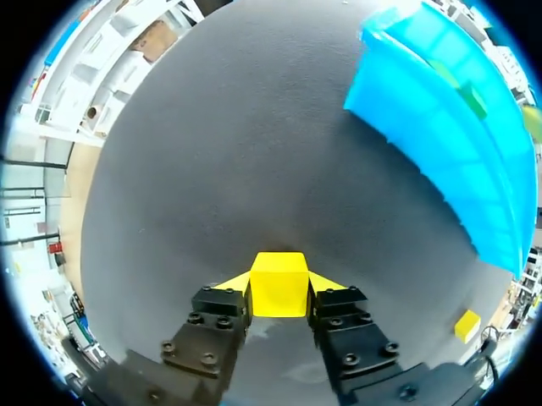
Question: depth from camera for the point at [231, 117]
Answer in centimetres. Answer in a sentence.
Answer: The camera sees the point at [231, 117] at a depth of 11.6 centimetres.

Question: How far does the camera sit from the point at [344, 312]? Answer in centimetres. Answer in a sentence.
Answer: From the viewpoint of this photo, the point at [344, 312] is 6.6 centimetres away.

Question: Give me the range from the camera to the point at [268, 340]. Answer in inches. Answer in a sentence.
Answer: The camera is separated from the point at [268, 340] by 4.7 inches.

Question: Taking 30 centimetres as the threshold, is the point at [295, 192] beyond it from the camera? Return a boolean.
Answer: False

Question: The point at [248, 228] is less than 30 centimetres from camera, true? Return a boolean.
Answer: True

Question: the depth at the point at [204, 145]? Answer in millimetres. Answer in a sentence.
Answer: The camera sees the point at [204, 145] at a depth of 119 millimetres.

